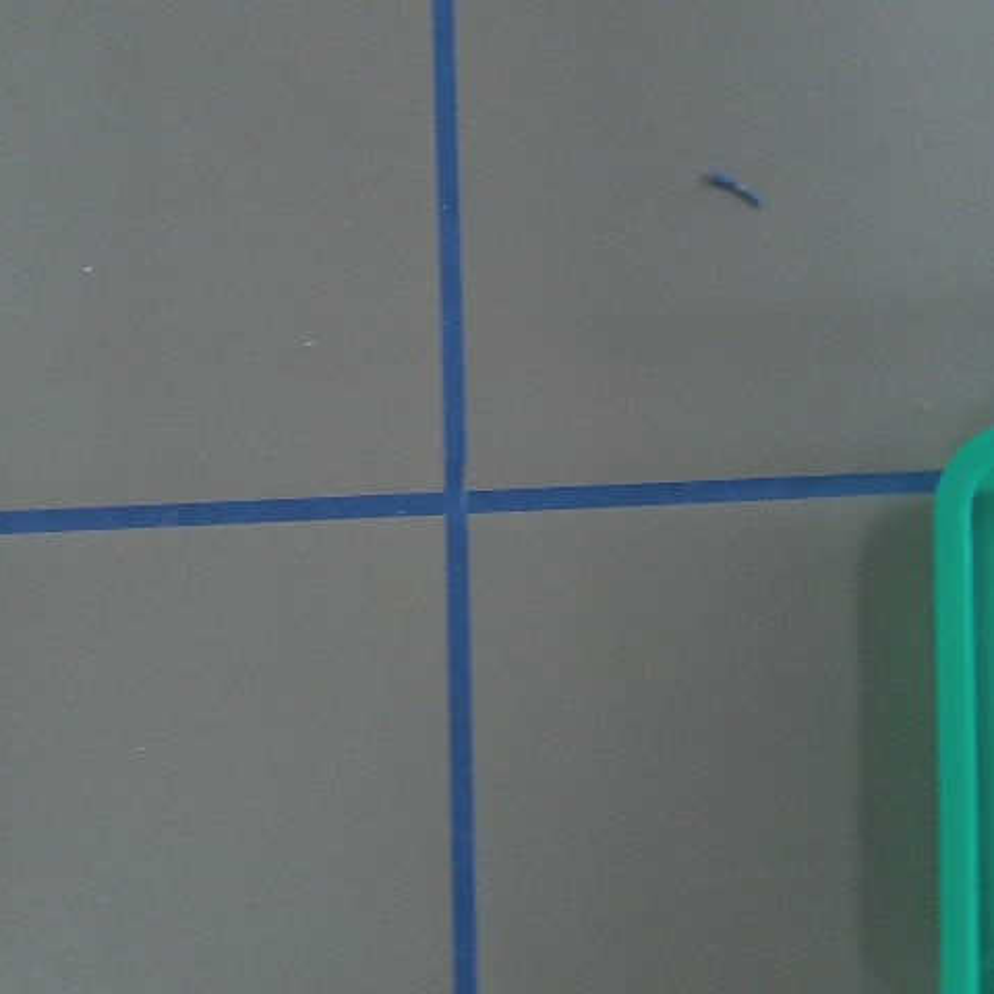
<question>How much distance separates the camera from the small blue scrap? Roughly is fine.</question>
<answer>Around 0.43 m.</answer>
